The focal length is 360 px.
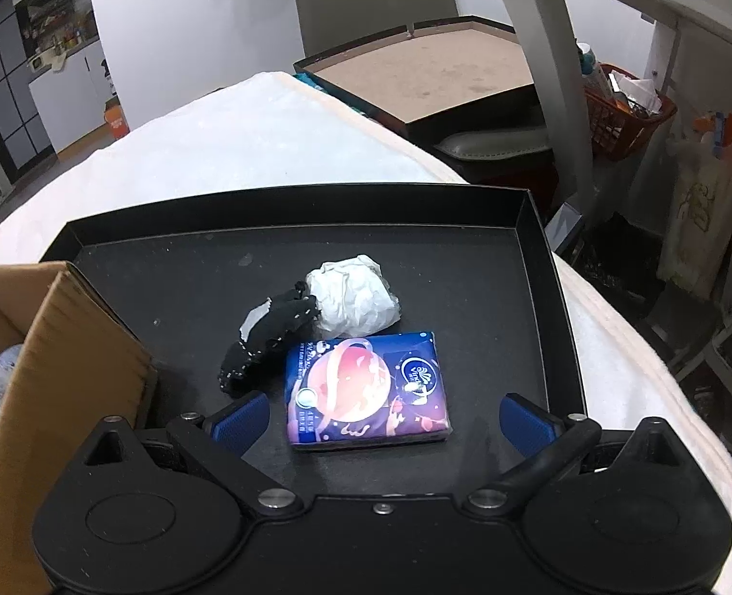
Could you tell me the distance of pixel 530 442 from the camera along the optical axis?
0.335 feet

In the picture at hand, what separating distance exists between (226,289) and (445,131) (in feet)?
0.88

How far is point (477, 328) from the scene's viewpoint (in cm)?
18.4

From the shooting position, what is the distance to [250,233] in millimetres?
241

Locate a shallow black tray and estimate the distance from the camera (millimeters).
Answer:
(543,261), 179 millimeters

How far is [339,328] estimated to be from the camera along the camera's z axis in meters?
0.17

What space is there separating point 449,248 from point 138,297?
0.708 ft

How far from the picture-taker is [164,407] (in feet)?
0.56

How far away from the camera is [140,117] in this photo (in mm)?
1087

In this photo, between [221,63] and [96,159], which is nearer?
[96,159]

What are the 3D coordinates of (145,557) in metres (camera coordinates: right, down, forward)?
(-0.036, 0.041, 0.038)

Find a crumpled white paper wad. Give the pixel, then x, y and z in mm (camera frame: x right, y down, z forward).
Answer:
(355,298), at (-5, 0, 170)

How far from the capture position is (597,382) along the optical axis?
0.15 metres

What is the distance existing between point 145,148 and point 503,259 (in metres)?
0.48

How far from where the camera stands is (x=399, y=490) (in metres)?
0.14

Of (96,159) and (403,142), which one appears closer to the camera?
(403,142)

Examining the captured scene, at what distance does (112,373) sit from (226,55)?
1451 millimetres

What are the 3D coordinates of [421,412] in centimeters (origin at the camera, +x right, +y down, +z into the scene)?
(2.3, 4.7, 14.1)

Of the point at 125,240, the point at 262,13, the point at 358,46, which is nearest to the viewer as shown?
the point at 125,240
